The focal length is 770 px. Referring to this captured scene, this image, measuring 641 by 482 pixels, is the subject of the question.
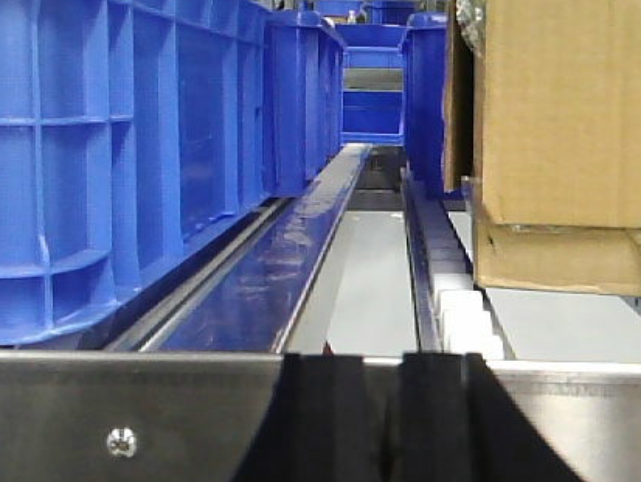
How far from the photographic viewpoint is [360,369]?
4.16 inches

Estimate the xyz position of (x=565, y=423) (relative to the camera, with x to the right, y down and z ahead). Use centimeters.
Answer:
(6.9, 5.1, 21.6)

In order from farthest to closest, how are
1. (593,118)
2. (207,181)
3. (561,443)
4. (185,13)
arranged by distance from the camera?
(207,181), (185,13), (593,118), (561,443)

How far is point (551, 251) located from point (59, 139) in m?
0.236

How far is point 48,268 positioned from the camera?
0.976 feet

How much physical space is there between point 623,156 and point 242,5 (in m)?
0.302

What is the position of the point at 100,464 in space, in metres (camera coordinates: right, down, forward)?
(-0.059, 0.060, 0.217)

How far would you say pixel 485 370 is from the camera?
4.27 inches

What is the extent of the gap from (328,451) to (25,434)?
0.154 m

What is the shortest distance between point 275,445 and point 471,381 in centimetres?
2.8

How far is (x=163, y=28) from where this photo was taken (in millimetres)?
390

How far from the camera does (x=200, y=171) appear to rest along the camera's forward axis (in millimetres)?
478

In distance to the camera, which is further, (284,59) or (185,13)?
(284,59)

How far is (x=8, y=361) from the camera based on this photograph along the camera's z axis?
0.722 feet

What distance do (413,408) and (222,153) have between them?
1.470ft

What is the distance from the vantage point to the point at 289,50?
2.249 ft

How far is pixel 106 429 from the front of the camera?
216 mm

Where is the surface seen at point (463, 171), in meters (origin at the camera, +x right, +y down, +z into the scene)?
(0.080, -0.039, 0.426)

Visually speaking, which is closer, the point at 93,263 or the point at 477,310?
the point at 93,263

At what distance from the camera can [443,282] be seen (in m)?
0.425

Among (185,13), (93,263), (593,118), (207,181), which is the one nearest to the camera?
(93,263)

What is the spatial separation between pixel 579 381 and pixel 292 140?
52.3cm

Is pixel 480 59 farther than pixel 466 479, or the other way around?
pixel 480 59
